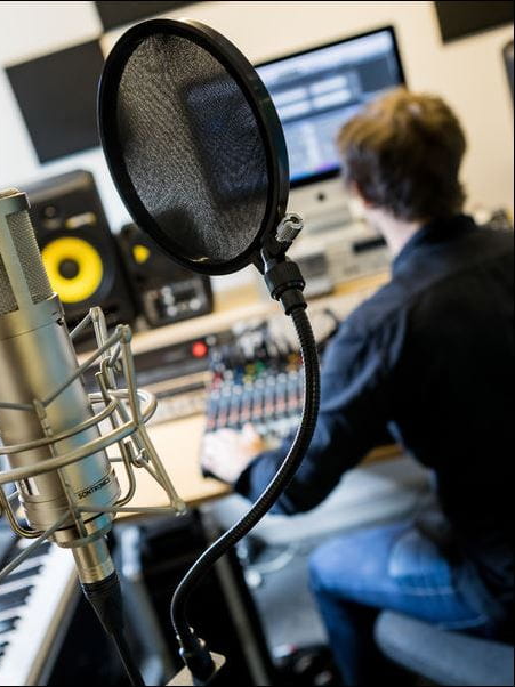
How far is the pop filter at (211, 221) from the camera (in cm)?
50.0
